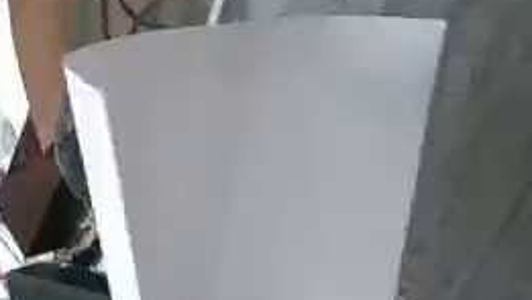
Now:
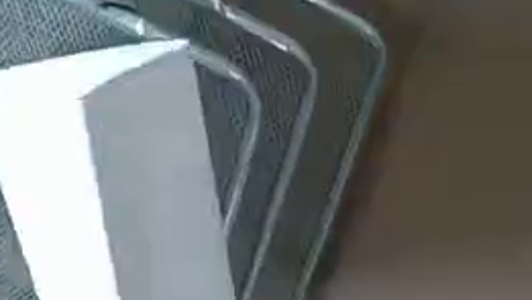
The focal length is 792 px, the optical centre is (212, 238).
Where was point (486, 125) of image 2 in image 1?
out of view
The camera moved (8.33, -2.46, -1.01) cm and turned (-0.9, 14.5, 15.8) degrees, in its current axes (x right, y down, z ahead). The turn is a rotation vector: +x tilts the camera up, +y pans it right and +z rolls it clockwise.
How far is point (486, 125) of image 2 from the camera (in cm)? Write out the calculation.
Same point in image 1: out of view, so can't triangulate
Depth ≈ 42.2 cm
